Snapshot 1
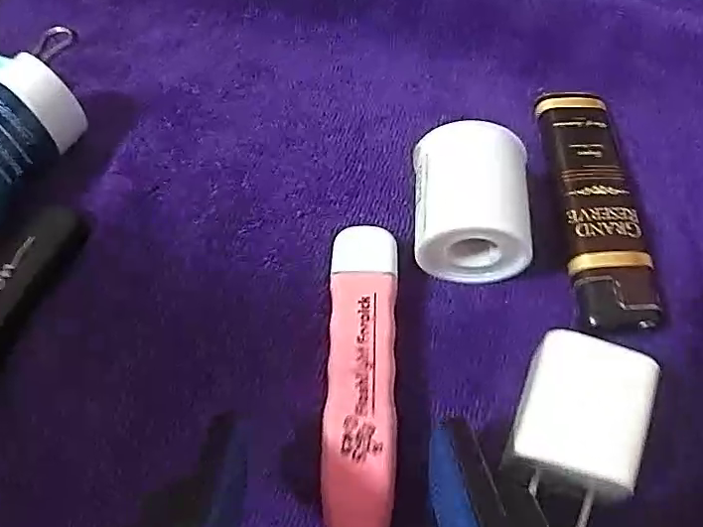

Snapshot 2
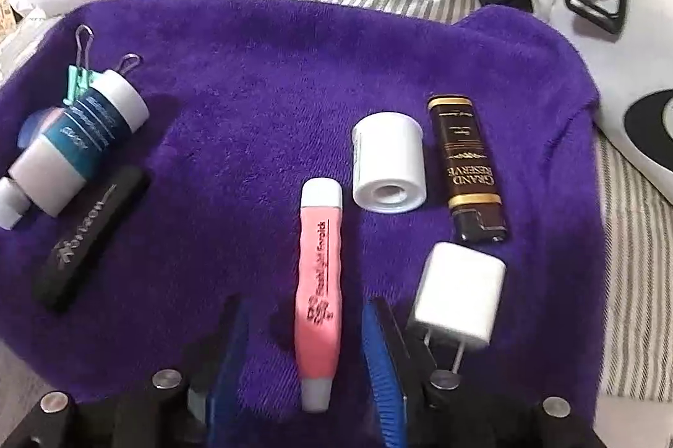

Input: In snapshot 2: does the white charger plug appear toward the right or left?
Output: Right
